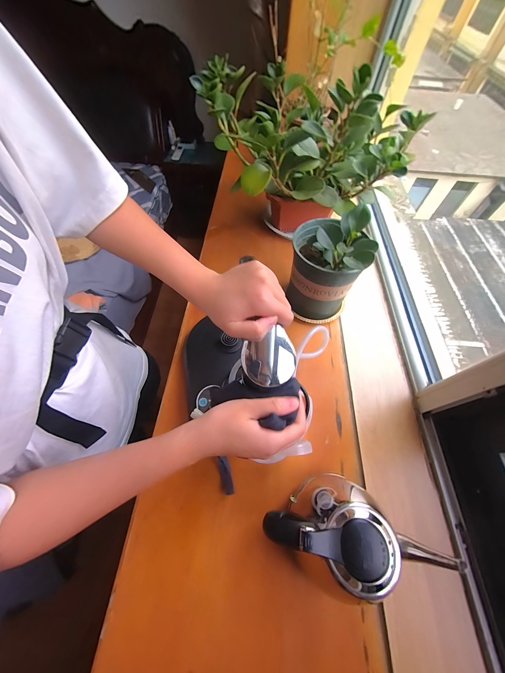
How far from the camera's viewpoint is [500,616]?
32.7cm

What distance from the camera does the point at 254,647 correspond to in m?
0.31

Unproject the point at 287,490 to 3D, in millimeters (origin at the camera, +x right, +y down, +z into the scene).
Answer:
(58, 255, 391)

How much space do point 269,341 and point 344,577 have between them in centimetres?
26.7

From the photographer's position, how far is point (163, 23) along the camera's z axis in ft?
4.27

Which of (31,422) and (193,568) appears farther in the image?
(193,568)

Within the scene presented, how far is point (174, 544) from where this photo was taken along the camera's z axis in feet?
1.16

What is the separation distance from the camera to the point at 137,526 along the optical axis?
0.36 meters

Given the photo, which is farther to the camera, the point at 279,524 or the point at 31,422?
the point at 279,524

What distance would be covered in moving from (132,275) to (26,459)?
1071 millimetres

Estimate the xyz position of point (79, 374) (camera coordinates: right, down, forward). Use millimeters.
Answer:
(-237, 52, 324)

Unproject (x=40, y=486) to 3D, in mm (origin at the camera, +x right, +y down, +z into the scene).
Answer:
(-219, 155, 245)

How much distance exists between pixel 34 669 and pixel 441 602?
151.6 centimetres

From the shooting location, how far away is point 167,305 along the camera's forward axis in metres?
1.51

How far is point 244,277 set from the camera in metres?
0.28

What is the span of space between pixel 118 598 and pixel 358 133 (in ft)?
2.62

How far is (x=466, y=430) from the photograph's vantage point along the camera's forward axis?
0.42m

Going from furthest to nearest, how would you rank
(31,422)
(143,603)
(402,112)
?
(402,112) → (143,603) → (31,422)

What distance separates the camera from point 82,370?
0.33m

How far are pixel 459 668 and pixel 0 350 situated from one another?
628 millimetres

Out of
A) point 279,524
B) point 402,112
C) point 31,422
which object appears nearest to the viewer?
point 31,422

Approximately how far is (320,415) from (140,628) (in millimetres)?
396
